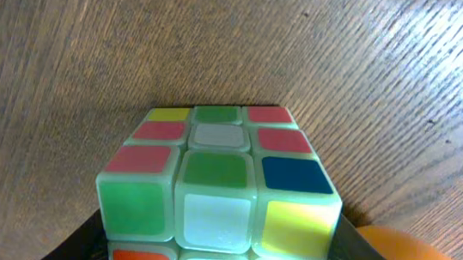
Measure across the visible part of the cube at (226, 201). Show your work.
Actual span ≈ 1.8 cm
Edge pixels: (175, 197), (255, 204)
Apparent span = √((255 − 175)² + (204 − 197)²) = 80 px
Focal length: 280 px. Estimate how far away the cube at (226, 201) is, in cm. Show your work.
Depth = focal length × actual span ÷ apparent span = 280 × 1.8 ÷ 80 = 6.3 cm
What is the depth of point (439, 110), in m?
0.11
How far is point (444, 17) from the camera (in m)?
0.10
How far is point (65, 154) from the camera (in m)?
0.13
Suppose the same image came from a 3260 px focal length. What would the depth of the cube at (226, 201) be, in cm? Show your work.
Depth = focal length × actual span ÷ apparent span = 3260 × 1.8 ÷ 80 = 73.3 cm
